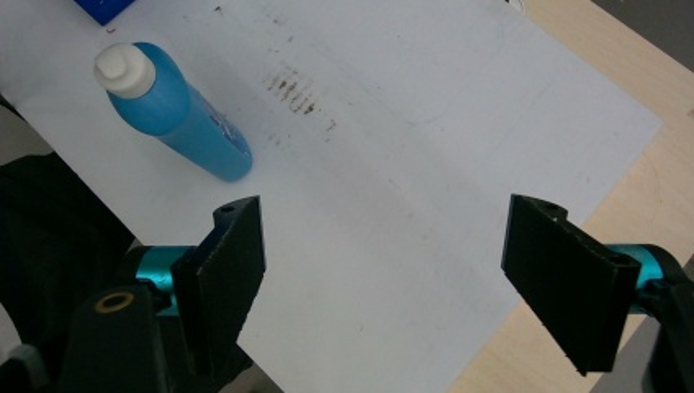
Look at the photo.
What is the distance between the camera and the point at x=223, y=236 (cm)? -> Roughly 7.9 cm.
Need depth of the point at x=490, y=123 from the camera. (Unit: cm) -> Its depth is about 40.9 cm.
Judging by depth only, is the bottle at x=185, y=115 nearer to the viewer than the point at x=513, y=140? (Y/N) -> Y
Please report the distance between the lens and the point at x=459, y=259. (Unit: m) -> Its depth is about 0.382 m.
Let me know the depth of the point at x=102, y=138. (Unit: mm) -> The depth is 417 mm.
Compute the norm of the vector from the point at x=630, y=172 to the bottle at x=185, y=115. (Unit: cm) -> Looks like 45.9 cm.
